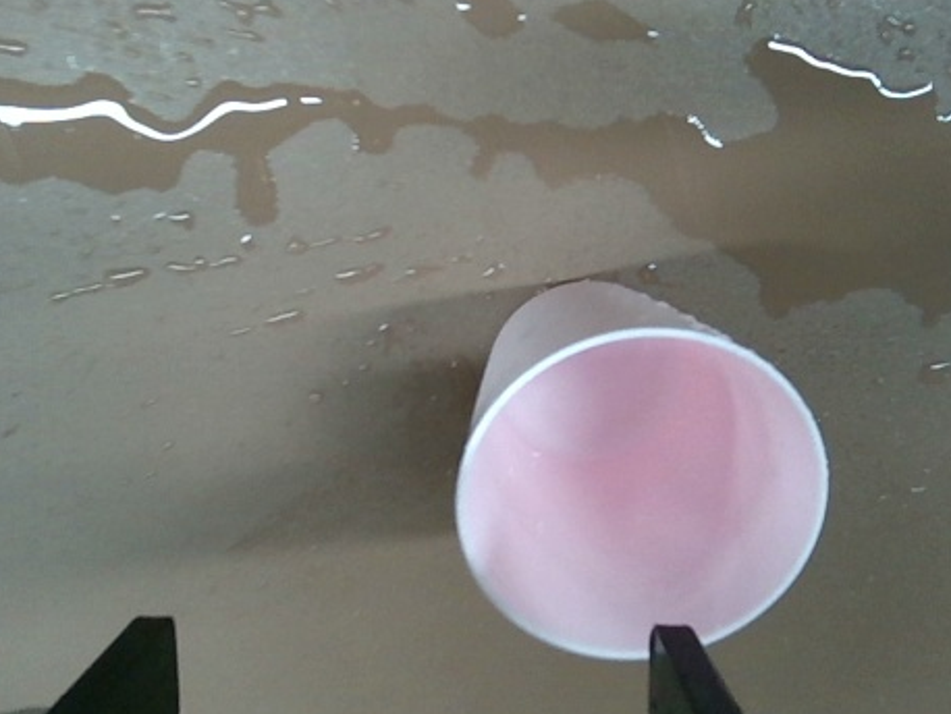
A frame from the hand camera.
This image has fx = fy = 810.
With a tolerance of 50 mm, is the gripper pointed at the cup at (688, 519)? No.
How far forward of the tool tip is the cup, along the tool axis? Reply in plain English. Around 45 mm to go.
